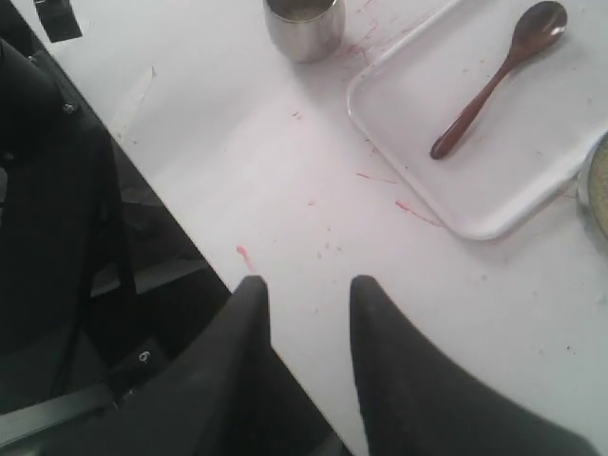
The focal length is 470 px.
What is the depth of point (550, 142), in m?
0.400
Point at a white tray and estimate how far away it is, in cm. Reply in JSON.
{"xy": [530, 138], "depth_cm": 40.3}
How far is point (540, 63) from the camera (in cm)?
42.2
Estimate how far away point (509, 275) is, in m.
0.376
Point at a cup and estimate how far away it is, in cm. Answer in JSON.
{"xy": [305, 28], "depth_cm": 38.5}
